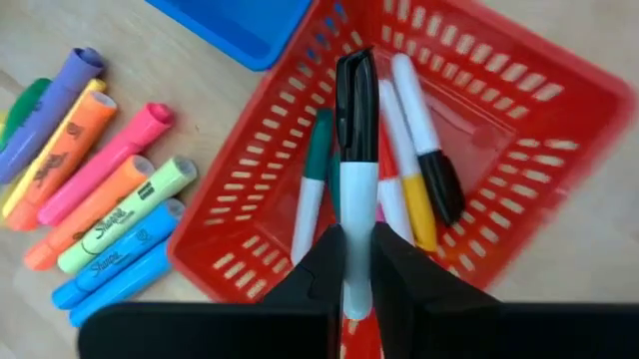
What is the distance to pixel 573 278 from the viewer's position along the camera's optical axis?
15.4 cm

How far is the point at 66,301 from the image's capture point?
0.217 meters

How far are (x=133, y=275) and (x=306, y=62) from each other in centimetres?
17.0

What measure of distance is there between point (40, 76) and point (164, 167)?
136 mm

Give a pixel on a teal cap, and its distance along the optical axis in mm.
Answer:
[317, 165], 168 mm

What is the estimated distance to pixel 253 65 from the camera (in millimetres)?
127

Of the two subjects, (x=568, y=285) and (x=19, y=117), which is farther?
(x=19, y=117)

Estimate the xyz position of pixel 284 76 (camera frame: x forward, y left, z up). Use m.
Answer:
(0.133, 0.015, 0.043)

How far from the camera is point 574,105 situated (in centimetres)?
11.2

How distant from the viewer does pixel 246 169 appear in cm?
15.3

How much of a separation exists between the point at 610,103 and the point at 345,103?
0.269 feet

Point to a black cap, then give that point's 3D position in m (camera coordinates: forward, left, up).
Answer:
(354, 150), at (0.099, -0.011, 0.009)

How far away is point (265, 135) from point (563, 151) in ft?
0.384

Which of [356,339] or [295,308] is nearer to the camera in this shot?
[295,308]

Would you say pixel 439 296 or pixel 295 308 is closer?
pixel 295 308

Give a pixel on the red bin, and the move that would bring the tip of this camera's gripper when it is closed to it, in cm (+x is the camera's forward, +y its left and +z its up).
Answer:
[519, 150], offset (3.5, -7.9, 3.2)

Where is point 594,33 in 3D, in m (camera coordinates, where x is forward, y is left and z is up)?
(0.145, -0.124, 0.066)

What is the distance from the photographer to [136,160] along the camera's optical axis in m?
0.202

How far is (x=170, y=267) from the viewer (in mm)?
203

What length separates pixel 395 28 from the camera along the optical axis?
14.5 cm
